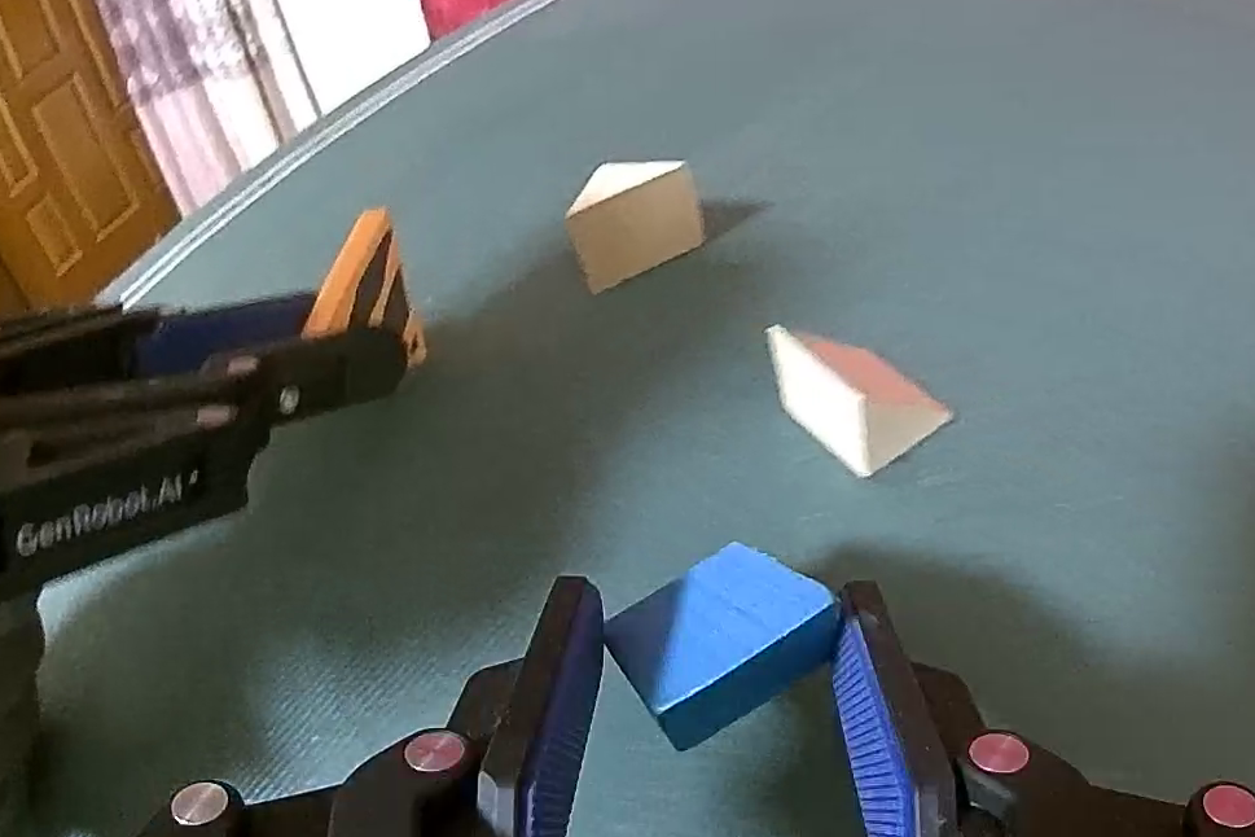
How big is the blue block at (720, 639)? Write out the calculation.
Physical size ≈ 2.8 cm
Opposite edges: (638, 691), (813, 581)
Apparent size = √((813 − 638)² + (691 − 581)²) = 207 px
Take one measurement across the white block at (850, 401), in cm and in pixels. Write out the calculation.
Physical size ≈ 3.9 cm
Opposite edges: (768, 340), (909, 446)
Apparent size = √((909 − 768)² + (446 − 340)²) = 176 px
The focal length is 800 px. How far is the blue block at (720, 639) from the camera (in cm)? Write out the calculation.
Distance from the camera = focal length × physical size / apparent size = 800 × 2.8 / 207 = 10.8 cm
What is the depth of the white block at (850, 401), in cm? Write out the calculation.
Distance from the camera = focal length × physical size / apparent size = 800 × 3.9 / 176 = 17.7 cm
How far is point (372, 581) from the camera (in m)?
0.175
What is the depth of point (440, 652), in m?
0.159
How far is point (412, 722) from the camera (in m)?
0.148
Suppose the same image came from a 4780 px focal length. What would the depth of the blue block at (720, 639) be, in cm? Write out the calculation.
Distance from the camera = focal length × physical size / apparent size = 4780 × 2.8 / 207 = 64.7 cm
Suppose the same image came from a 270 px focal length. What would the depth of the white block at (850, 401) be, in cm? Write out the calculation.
Distance from the camera = focal length × physical size / apparent size = 270 × 3.9 / 176 = 6.0 cm
